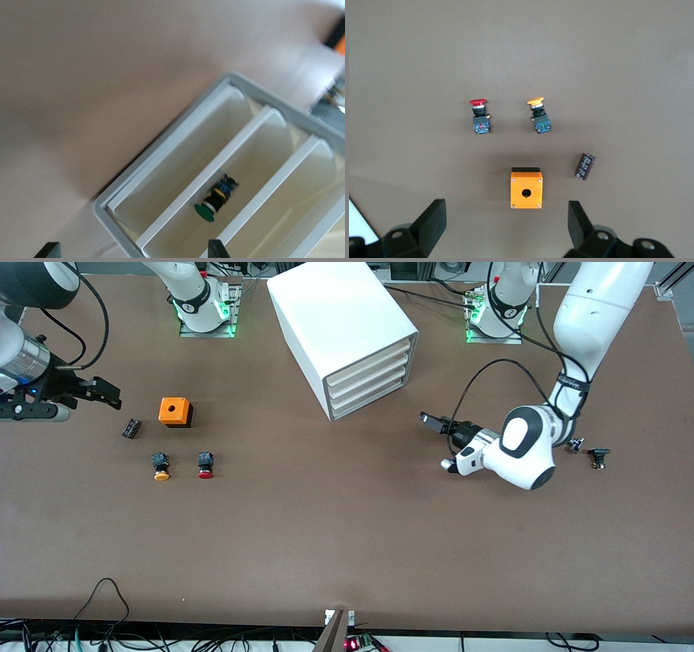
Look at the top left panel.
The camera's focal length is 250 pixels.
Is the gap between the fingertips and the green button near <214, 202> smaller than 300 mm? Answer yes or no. Yes
